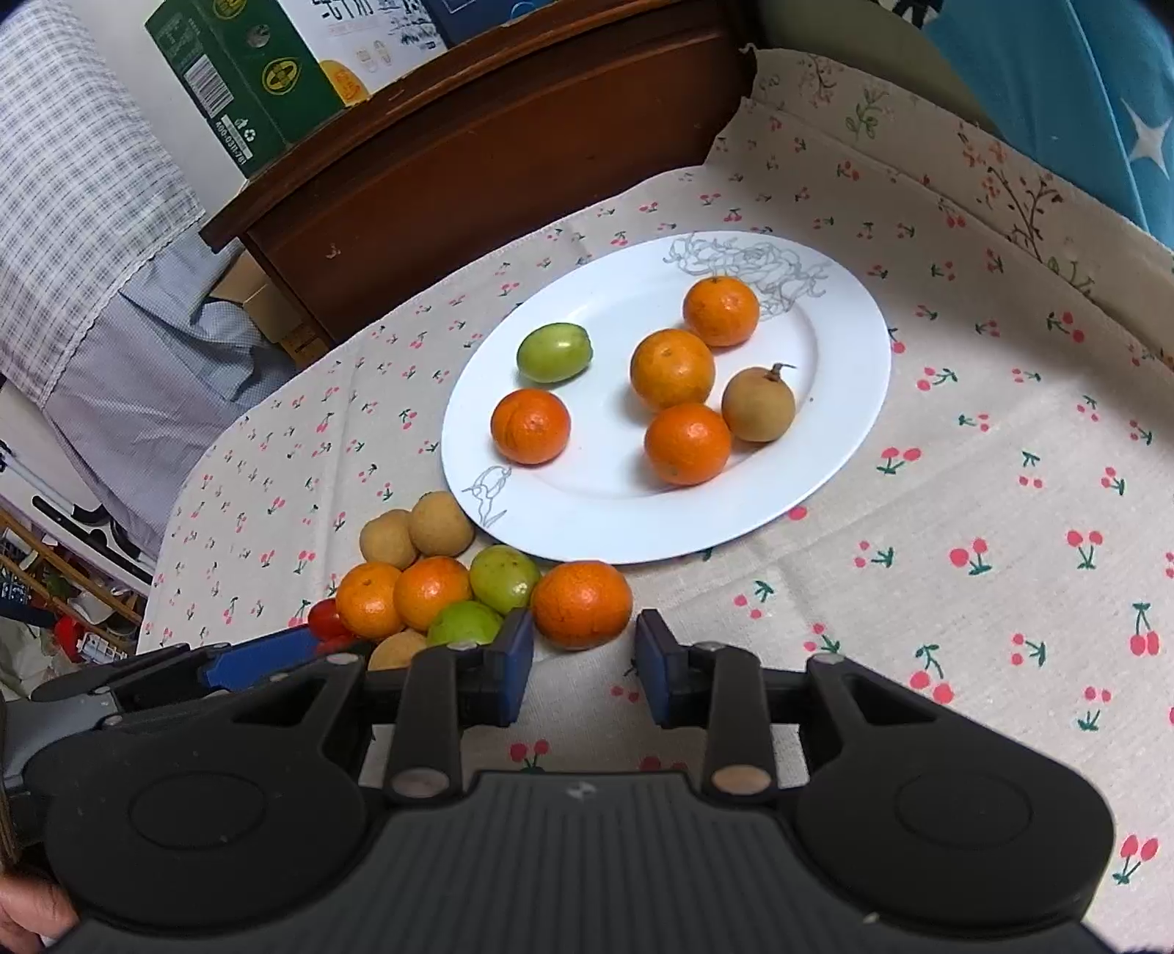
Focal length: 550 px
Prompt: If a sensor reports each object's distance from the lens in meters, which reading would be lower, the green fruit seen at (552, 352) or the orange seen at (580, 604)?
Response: The orange.

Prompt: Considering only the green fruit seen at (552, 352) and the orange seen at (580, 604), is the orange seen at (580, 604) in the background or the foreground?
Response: The foreground.

